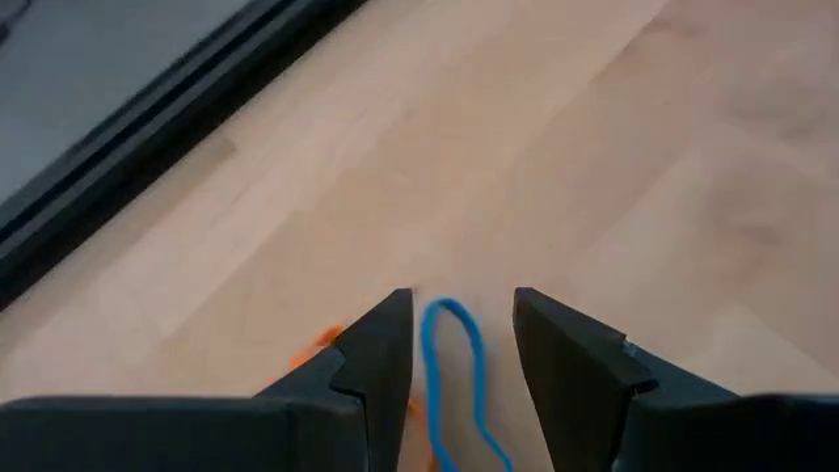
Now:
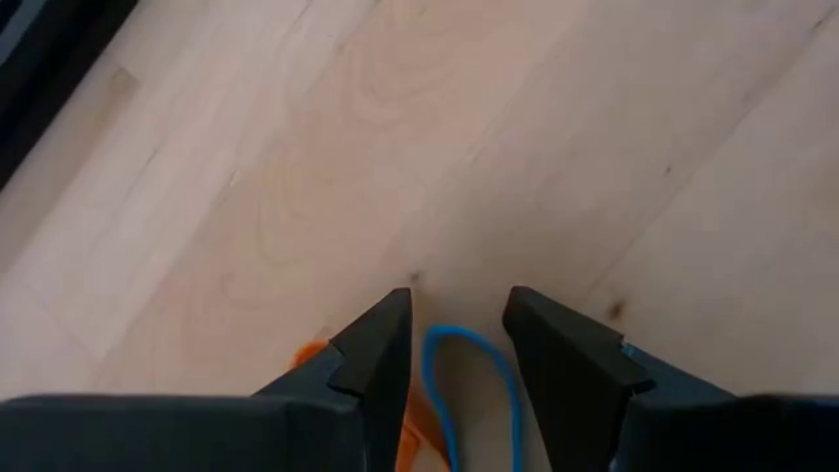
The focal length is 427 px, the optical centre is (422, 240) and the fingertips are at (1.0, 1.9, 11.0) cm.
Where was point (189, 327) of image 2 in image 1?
[241, 313]
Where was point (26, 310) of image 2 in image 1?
[116, 297]
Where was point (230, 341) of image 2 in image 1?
[270, 324]
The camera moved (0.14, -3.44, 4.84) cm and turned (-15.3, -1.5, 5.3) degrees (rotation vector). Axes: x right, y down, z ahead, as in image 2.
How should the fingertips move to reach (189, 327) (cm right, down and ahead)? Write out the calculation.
In image 1: (241, 313)
Lens distortion: small
Corrected for the turn = (241, 313) rotated by (15.3, 1.5, -5.3) degrees = (259, 214)
Parallax in y = 214 − 327 = -113 px
Pixels from centre = 214 − 240 = -26 px
Depth = (focal length × move down − pixels from centre × move ahead) ÷ parallax = (427 × (-3.44) − (-26) × 4.84) ÷ (-113) = (-1468.88 − (-125.84)) ÷ (-113) = -1343.04 ÷ (-113) = 11.9 cm
Right of the camera = (x − centre x) × depth ÷ focal length = (189 − 422) × 11.9 ÷ 427 = -6.5 cm
Down from the camera = (y − centre y) × depth ÷ focal length = (327 − 240) × 11.9 ÷ 427 = 2.4 cm
From the fingertips = (right, down, depth) − fingertips = (-6.5, 2.4, 11.9) − (1.0, 1.9, 11.0) = (-7.5, 0.5, 0.9) cm
Would the fingertips close on that exact spot? no
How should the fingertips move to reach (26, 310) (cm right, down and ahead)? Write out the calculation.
In image 1: (116, 297)
Lens distortion: small
Corrected for the turn = (116, 297) rotated by (15.3, 1.5, -5.3) degrees = (136, 209)
Parallax in x = 136 − 26 = 110 px
Pixels from centre = 136 − 422 = -286 px
Depth = (focal length × move right − pixels from centre × move ahead) ÷ parallax = (427 × 0.14 − (-286) × 4.84) ÷ 110 = (59.78 − (-1384.24)) ÷ 110 = 1444.02 ÷ 110 = 13.1 cm
Right of the camera ≈ -12.3 cm
Down from the camera ≈ 2.2 cm
From the fingertips = (right, down, depth) − fingertips = (-12.3, 2.2, 13.1) − (1.0, 1.9, 11.0) = (-13.3, 0.3, 2.1) cm
Would the fingertips close on that exact spot? no
